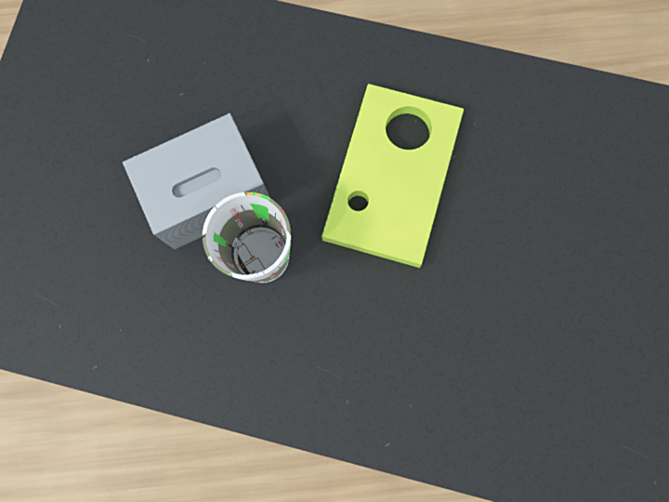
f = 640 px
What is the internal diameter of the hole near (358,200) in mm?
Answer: 13 millimetres
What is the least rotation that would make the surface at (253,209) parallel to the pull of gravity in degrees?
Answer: 6 degrees
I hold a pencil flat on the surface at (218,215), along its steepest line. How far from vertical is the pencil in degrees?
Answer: 6 degrees
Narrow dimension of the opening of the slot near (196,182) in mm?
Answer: 9 millimetres
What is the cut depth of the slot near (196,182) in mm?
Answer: 5 millimetres
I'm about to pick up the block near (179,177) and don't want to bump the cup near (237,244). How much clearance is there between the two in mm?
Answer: 7 millimetres
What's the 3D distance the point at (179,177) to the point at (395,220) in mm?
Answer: 128 millimetres
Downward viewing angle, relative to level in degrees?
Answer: 79 degrees
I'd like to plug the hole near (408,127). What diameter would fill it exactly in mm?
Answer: 29 millimetres
